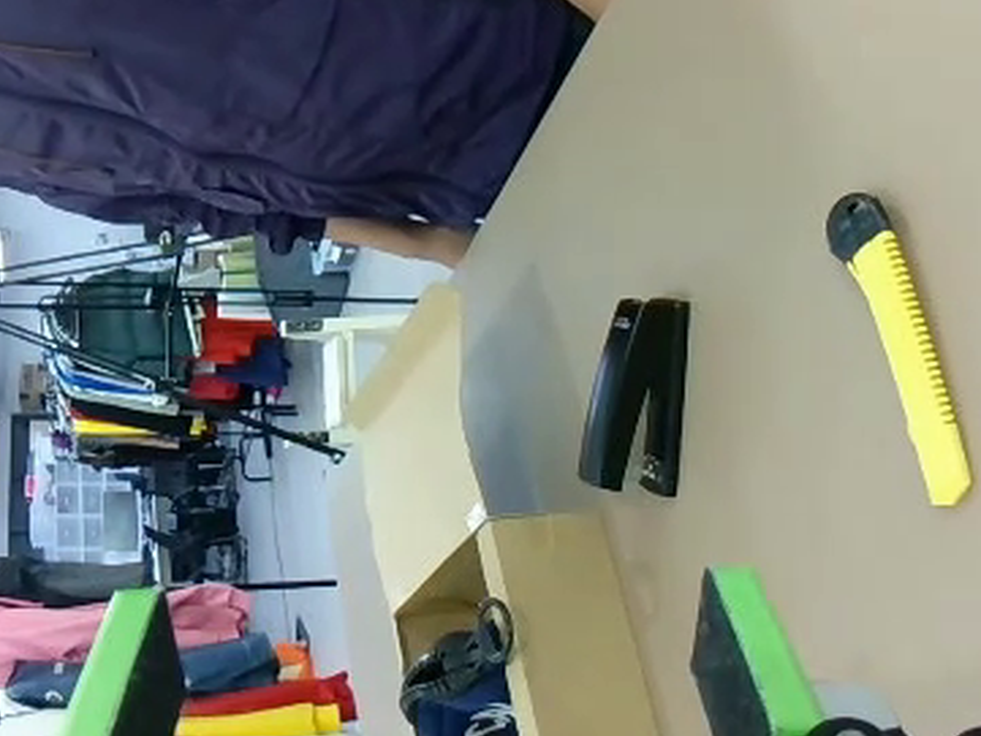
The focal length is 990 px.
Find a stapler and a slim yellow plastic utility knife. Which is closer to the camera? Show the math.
Stapler: pixel (645, 357), depth ≈ 55.8 cm
Slim yellow plastic utility knife: pixel (862, 240), depth ≈ 41.2 cm
Compare the depths: 41.2 < 55.8
Answer: slim yellow plastic utility knife
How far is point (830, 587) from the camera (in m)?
0.444
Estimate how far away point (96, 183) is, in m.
0.823
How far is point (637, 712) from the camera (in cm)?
58.9
